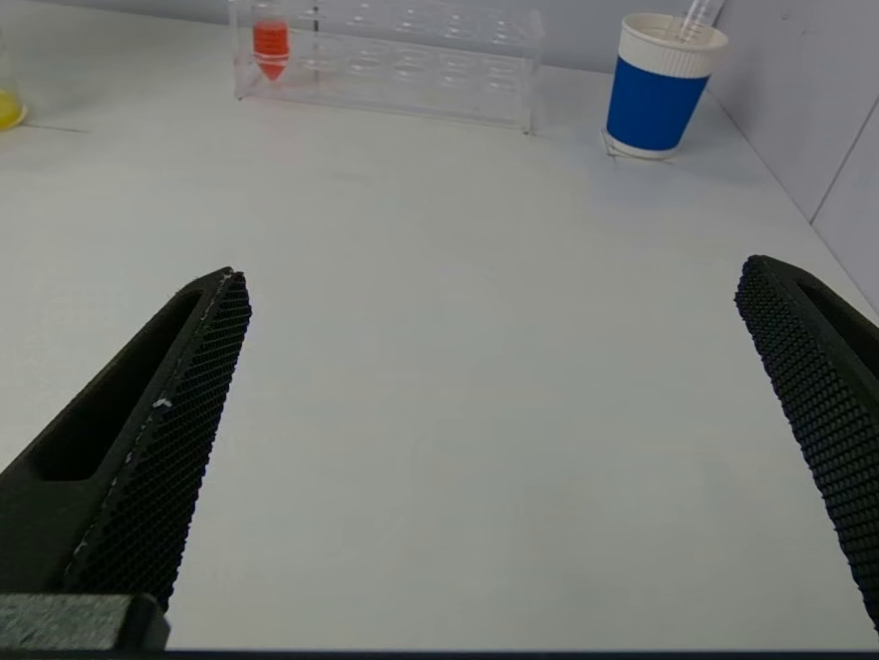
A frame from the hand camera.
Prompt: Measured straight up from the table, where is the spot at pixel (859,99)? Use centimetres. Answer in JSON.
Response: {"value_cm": 8.4}

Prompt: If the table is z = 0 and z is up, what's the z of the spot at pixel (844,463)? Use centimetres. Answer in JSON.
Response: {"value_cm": 14.2}

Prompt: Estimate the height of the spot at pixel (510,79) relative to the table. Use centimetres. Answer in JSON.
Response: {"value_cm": 1.7}

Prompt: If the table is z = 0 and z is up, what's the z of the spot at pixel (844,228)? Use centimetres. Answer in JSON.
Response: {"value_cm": 1.7}

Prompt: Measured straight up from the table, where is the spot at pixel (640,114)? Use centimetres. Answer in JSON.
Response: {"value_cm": 3.5}

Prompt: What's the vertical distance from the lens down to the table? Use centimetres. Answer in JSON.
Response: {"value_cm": 21.0}

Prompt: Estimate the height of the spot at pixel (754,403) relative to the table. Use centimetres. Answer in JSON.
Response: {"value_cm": 0.0}

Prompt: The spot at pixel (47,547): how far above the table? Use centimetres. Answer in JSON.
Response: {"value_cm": 14.4}

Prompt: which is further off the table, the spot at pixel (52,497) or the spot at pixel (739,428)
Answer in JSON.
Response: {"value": "spot at pixel (52,497)"}

